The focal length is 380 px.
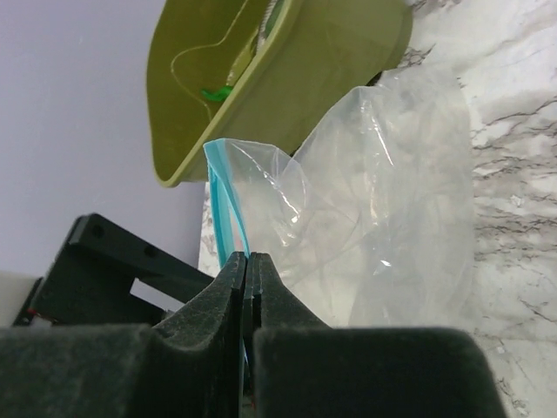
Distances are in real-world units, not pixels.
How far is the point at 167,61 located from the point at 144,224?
0.334 meters

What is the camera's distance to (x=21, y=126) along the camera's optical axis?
0.640m

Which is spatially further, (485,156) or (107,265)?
(485,156)

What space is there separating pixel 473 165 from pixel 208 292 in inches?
12.36

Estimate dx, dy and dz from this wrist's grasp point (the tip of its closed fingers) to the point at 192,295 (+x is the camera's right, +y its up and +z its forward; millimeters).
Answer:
(-42, -34, 81)

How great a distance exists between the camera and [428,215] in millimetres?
353

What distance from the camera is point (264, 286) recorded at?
103mm

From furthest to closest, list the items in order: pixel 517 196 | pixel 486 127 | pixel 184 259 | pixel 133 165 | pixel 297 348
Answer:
pixel 184 259
pixel 133 165
pixel 486 127
pixel 517 196
pixel 297 348

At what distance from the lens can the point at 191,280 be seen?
224 mm

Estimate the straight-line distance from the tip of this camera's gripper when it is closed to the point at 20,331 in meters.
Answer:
0.117

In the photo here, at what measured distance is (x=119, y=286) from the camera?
232 millimetres

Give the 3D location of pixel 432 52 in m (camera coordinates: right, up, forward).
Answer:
(0.153, 0.155, 0.378)

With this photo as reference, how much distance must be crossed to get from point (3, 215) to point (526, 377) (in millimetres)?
766

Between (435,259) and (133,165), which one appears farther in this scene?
(133,165)

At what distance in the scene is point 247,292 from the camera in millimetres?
109

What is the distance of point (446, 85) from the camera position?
363mm

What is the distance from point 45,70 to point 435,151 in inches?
25.96

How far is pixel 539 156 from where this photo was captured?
0.976 ft

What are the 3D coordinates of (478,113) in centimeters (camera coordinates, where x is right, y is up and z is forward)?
(17.7, 8.5, 33.9)

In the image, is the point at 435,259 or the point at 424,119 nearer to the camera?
the point at 435,259

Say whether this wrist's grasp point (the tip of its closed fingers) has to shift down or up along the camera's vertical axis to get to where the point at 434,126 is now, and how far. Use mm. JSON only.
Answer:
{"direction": "up", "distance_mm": 98}

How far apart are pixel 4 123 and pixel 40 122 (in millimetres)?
53

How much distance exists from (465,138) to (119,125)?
62.3 centimetres

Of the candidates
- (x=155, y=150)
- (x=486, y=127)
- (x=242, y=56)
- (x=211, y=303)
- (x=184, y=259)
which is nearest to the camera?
(x=211, y=303)

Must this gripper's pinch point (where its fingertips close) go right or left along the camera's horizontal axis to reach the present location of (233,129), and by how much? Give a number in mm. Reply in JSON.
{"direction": "left", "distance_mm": 38}

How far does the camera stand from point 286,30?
30.3cm

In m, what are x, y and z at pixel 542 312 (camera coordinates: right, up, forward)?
(0.202, -0.079, 0.291)
